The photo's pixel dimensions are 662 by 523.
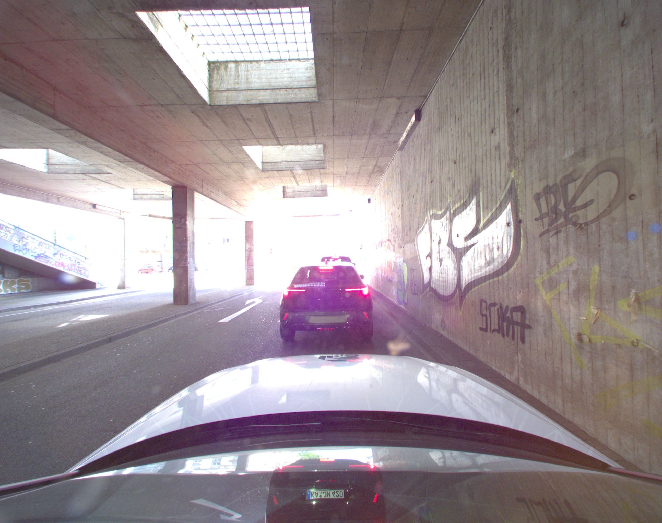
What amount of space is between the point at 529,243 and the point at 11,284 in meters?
21.6

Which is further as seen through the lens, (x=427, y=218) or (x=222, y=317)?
(x=222, y=317)

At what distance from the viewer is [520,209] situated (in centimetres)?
271

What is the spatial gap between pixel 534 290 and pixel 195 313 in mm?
8170

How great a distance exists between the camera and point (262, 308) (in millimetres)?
8068

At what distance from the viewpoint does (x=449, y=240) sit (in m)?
4.42

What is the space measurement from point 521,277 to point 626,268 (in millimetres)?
994

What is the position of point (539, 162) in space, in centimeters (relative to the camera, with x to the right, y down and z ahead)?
(203, -96, 246)

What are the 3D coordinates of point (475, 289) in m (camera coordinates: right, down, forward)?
(2.02, 0.42, 3.58)

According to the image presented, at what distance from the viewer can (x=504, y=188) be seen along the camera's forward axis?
2.95 m

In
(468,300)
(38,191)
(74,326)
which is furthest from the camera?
(38,191)

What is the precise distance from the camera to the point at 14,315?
8125mm

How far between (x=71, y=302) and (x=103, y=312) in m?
5.94

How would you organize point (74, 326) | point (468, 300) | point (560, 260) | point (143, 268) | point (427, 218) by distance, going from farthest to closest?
point (143, 268) > point (74, 326) > point (427, 218) > point (468, 300) > point (560, 260)

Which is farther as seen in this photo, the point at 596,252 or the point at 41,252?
the point at 41,252

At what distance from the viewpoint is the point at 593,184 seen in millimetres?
1961

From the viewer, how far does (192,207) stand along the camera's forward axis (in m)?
8.84

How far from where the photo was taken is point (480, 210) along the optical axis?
11.2ft

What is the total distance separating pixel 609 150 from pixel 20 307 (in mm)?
16393

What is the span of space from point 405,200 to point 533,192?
15.3 feet

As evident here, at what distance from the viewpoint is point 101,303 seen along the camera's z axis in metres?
10.3

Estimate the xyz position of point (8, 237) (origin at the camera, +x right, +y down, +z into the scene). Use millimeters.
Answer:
(-15109, -1024, 11443)
